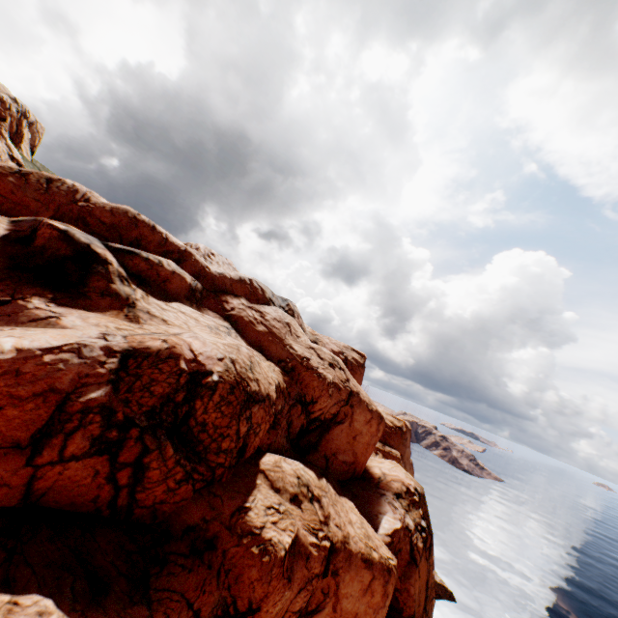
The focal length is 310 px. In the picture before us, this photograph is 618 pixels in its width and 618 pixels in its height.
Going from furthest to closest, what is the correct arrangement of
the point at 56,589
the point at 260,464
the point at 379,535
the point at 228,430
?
the point at 379,535 → the point at 260,464 → the point at 228,430 → the point at 56,589

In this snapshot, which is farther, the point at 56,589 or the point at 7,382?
the point at 7,382

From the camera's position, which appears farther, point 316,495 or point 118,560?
point 316,495

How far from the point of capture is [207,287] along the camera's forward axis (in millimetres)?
31359

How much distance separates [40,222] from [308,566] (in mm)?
28516

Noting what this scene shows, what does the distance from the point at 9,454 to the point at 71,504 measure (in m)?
3.43

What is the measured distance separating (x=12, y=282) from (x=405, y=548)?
37201 millimetres

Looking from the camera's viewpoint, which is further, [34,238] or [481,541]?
[481,541]

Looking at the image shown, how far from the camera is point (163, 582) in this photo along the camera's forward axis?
13734 mm

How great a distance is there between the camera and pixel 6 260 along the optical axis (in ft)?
64.7

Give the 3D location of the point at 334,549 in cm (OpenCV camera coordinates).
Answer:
(165, 1556, 1995)

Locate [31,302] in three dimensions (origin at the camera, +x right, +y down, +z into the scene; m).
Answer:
(-15.96, -0.36, 17.77)

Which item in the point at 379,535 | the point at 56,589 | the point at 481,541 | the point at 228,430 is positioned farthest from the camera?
the point at 481,541

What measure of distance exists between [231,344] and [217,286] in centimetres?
1180

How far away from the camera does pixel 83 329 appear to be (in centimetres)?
1716

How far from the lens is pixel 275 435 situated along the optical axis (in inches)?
997

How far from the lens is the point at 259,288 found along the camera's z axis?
35438 millimetres

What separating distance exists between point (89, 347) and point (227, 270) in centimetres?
2710

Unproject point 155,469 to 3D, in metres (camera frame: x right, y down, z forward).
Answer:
(-7.52, 7.90, 15.18)

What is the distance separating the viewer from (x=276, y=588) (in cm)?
1606

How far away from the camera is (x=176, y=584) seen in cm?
1409

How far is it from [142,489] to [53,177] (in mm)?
28418

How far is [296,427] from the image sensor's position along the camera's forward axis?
2872 centimetres
